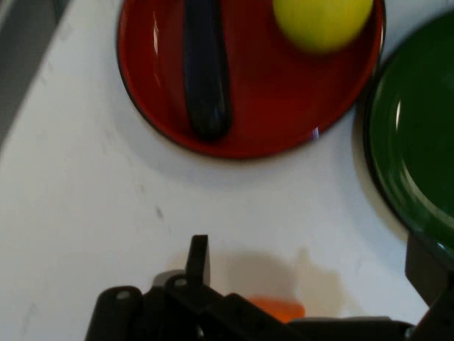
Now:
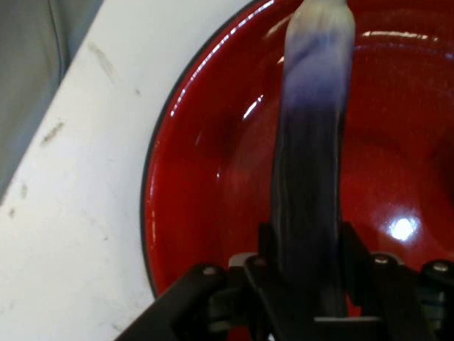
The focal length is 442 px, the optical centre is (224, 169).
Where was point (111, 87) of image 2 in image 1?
[98, 4]
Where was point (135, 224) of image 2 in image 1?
[116, 74]
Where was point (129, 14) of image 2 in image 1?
out of view
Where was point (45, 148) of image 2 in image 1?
[63, 42]
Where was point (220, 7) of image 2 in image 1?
out of view
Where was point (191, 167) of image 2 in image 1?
[144, 33]
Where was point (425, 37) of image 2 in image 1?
out of view
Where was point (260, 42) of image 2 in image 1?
out of view
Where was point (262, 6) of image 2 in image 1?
out of view
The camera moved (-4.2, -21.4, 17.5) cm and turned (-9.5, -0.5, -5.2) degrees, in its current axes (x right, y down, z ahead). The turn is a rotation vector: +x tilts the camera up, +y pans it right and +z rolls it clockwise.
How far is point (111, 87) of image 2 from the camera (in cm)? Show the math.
Same point in image 1: (98, 4)
Lens distortion: small
With the camera's turn undone = (98, 4) rotated by (9.5, 0.5, 5.2) degrees = (112, -97)
Shift in y = -97 - 87 = -184 px
Pixels from centre = -97 - 169 = -266 px
Depth = (focal length * move down - pixels from centre * move ahead) / shift = (442 * (-21.4) - (-266) * 17.5) / (-184) = (-9458.8 - (-4655)) / (-184) = -4803.8 / (-184) = 26.1 cm
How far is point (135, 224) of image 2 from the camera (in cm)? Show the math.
Same point in image 1: (116, 74)
Lens distortion: small
With the camera's turn undone = (116, 74) rotated by (9.5, 0.5, 5.2) degrees = (127, -16)
Shift in y = -16 - 224 = -240 px
Pixels from centre = -16 - 169 = -185 px
Depth = (focal length * move down - pixels from centre * move ahead) / shift = (442 * (-21.4) - (-185) * 17.5) / (-240) = (-9458.8 - (-3237.5)) / (-240) = -6221.3 / (-240) = 25.9 cm
